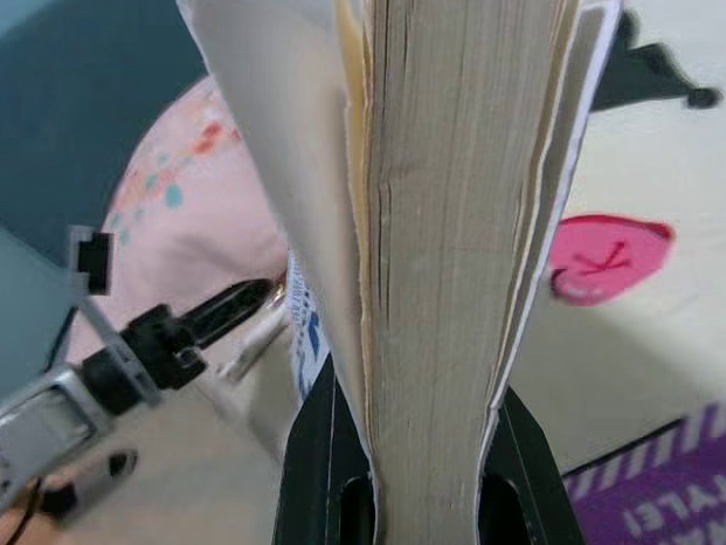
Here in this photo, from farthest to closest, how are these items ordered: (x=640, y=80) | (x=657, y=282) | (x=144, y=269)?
(x=144, y=269), (x=640, y=80), (x=657, y=282)

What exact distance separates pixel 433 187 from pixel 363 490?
43mm

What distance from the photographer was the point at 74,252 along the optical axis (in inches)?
12.28

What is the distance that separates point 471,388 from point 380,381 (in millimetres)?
12

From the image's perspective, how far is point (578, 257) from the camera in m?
0.310

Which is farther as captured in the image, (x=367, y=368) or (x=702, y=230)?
(x=702, y=230)

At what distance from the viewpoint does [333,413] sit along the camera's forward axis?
0.074 meters

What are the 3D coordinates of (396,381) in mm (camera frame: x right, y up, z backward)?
(5, -15, -64)

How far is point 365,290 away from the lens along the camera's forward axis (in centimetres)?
6.3

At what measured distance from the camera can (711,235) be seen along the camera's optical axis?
0.267 metres

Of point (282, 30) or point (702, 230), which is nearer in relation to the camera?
point (282, 30)

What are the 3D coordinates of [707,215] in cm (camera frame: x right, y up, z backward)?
(20.4, 3.4, -27.7)

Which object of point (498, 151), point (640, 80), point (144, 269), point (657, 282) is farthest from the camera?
point (144, 269)

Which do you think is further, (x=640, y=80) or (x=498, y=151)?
(x=640, y=80)

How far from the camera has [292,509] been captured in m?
0.063

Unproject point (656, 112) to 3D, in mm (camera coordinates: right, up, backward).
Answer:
(225, 123, -358)

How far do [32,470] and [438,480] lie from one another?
0.323 meters

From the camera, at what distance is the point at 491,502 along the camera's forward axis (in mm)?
70

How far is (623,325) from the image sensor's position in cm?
26.2

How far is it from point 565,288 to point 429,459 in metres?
0.267

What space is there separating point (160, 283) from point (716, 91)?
1.832ft

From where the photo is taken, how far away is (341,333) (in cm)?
6.6
